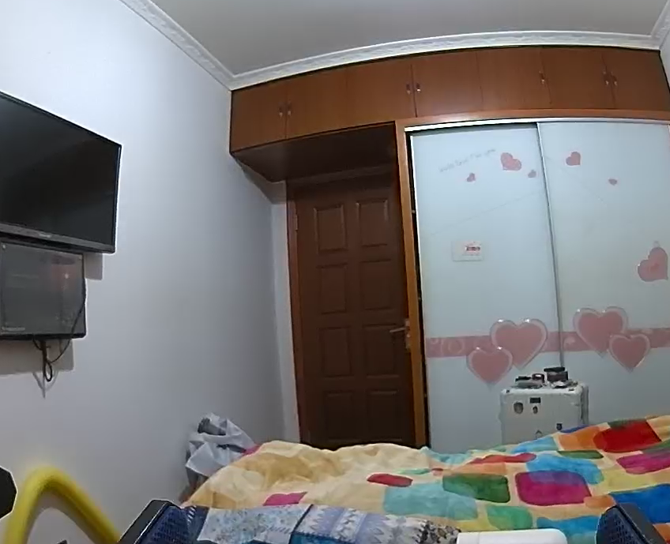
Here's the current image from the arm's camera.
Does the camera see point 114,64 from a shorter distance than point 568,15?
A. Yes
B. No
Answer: A.
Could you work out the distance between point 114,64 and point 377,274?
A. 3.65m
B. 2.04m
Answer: B.
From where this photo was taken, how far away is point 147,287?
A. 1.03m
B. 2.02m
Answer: B.
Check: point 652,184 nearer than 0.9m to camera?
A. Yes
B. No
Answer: B.
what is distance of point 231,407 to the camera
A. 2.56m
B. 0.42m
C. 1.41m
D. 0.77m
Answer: A.
